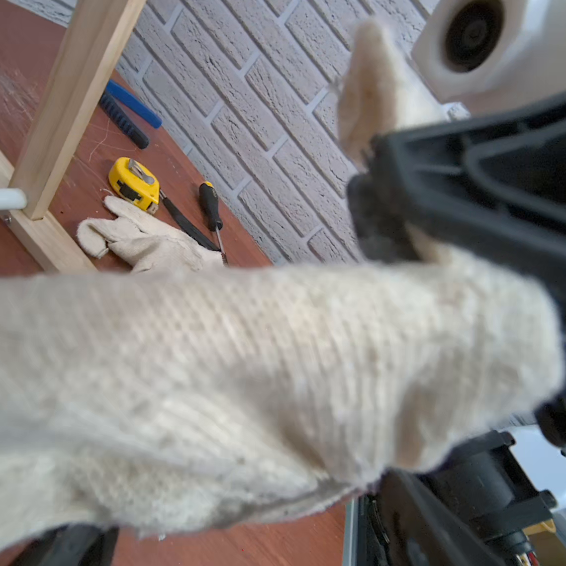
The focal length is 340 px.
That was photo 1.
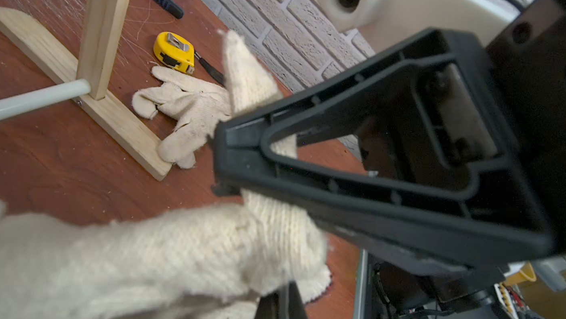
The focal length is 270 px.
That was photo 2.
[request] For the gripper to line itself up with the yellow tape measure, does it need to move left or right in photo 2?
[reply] left
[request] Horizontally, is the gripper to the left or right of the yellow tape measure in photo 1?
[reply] right
